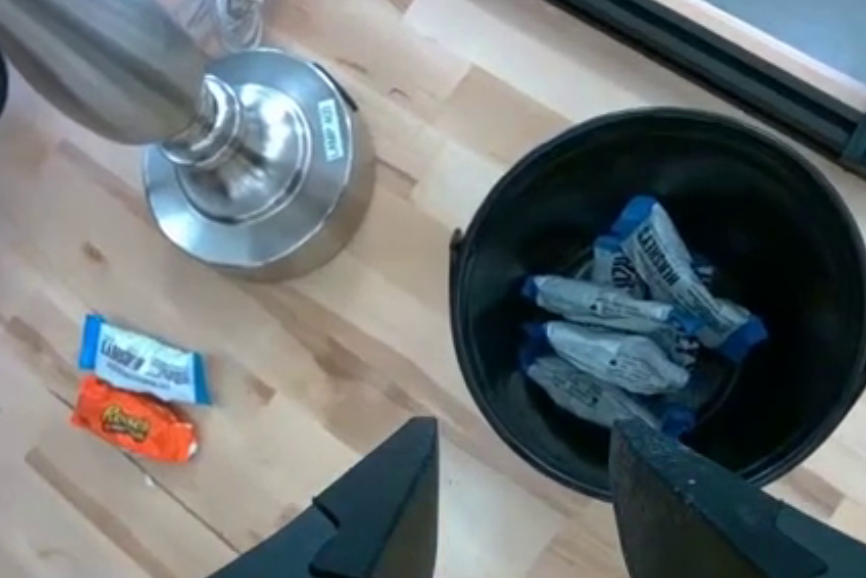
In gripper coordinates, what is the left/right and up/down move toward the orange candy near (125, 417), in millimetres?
Left 213 mm / down 117 mm.
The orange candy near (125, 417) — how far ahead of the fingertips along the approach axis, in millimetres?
243 mm.
